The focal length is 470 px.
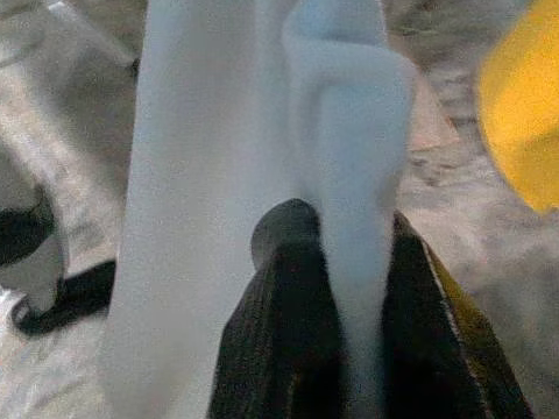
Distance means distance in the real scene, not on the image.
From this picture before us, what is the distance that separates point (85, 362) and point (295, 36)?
726 mm

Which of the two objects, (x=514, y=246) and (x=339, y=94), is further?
(x=514, y=246)

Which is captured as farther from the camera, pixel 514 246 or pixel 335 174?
pixel 514 246

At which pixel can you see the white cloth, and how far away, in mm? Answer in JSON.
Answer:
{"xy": [335, 171], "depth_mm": 66}

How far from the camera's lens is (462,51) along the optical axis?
3.474 ft

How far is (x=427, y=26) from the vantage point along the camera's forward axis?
3.564 feet

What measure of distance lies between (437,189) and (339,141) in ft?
2.871

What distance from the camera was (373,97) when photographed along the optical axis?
0.067m

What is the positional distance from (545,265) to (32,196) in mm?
833

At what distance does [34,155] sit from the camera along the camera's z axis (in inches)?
33.44

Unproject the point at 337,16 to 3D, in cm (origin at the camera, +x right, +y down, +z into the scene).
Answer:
(0.9, -3.1, 7.5)

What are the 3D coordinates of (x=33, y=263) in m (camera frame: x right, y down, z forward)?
(-0.248, 0.055, 0.484)

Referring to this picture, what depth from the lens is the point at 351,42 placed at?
0.234ft

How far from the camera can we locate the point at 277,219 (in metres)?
0.074

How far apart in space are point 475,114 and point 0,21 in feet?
3.275

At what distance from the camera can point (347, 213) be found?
6.4 centimetres

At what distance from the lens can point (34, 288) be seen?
0.565 meters
